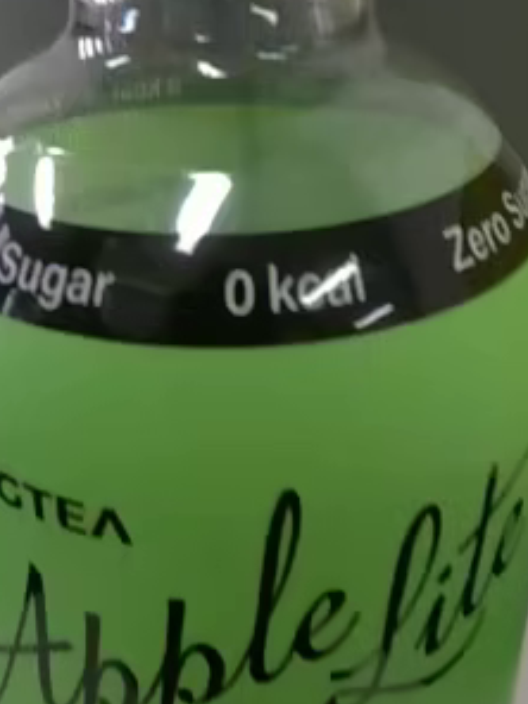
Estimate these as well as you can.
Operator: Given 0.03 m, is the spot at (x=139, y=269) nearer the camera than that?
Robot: No
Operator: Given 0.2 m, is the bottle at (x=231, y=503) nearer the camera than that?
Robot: Yes
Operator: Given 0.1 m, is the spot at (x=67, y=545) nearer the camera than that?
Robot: Yes
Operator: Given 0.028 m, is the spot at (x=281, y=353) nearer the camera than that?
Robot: No
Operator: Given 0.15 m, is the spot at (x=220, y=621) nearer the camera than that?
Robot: Yes
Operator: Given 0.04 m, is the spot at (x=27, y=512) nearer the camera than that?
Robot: No
